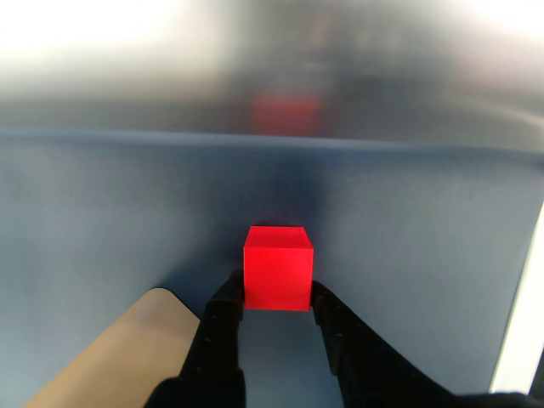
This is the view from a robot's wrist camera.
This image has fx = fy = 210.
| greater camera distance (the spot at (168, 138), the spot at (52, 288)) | the spot at (52, 288) |
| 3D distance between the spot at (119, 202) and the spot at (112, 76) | 6.8 cm |
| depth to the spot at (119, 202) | 12.5 cm |
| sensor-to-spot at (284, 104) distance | 10.9 cm |
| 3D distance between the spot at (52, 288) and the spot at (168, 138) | 13.8 cm |
